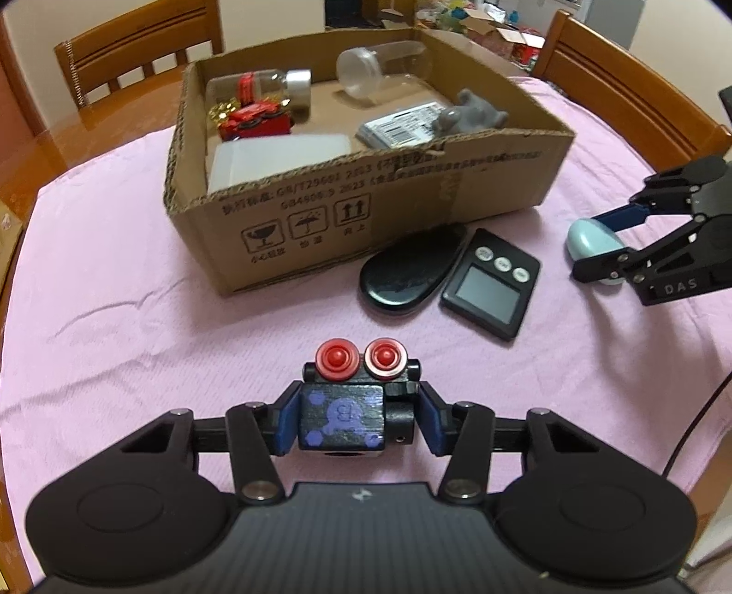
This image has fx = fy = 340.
Operator: Has the cardboard box located at (412, 191) got more than 300 millimetres of space between it and the camera? It may not be in the frame, in which case answer "skip".
Robot: no
Operator: Can you see whether the spot at (466, 479) or the spot at (336, 335) is farther from the camera? Answer in a sentence.
Robot: The more distant is the spot at (336, 335).
Operator: Estimate the camera's range to the spot at (240, 189). Tell me briefly.
Robot: 135 millimetres.
